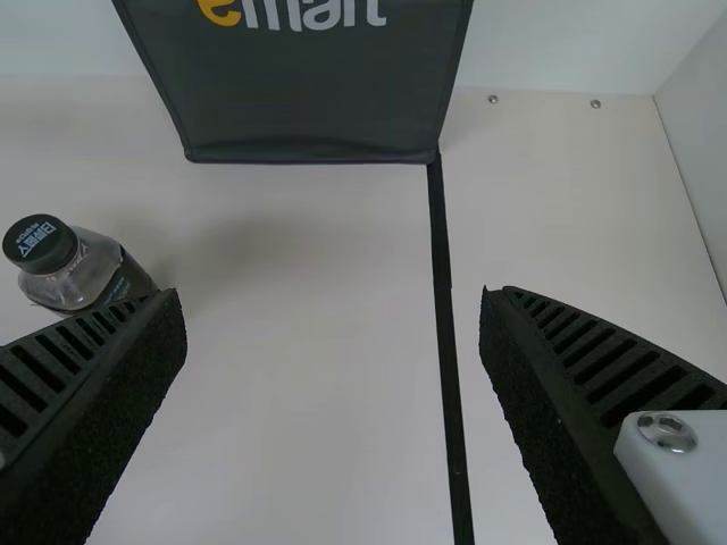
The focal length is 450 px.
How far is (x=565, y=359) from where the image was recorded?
0.085 m

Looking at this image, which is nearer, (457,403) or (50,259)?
(50,259)

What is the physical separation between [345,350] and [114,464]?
0.360 metres

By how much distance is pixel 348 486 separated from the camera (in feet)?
1.270

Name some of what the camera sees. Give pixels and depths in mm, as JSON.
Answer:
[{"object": "bottle", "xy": [85, 273], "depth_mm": 319}]

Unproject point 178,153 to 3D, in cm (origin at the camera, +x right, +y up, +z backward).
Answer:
(-22.1, 14.1, -53.0)

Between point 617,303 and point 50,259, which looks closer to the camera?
point 50,259

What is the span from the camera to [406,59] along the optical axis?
400 mm

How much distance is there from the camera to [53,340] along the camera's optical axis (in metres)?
0.086

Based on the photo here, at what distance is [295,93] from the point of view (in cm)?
42.9

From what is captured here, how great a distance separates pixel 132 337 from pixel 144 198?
468mm

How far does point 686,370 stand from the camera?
0.077 meters

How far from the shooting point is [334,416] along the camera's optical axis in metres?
0.411

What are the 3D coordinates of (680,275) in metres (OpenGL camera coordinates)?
(0.352, -0.004, -0.491)

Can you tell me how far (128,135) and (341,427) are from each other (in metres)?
0.427

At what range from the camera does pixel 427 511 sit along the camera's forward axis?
38.1 cm

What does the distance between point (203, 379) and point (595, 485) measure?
409mm

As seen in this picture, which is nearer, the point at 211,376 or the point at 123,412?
the point at 123,412
